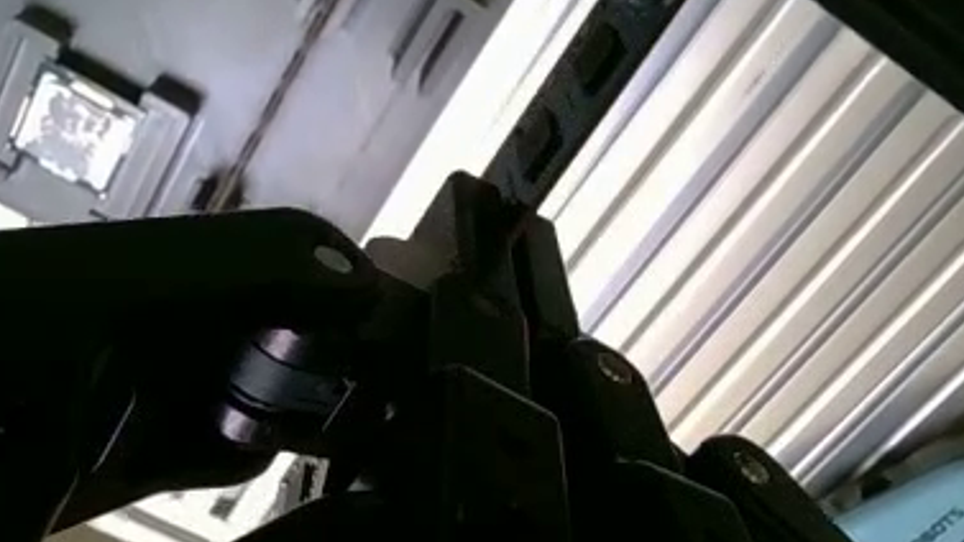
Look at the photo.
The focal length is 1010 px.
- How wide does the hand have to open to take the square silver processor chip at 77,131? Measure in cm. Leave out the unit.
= 3.6
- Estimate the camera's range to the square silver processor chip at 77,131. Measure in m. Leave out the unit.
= 0.339
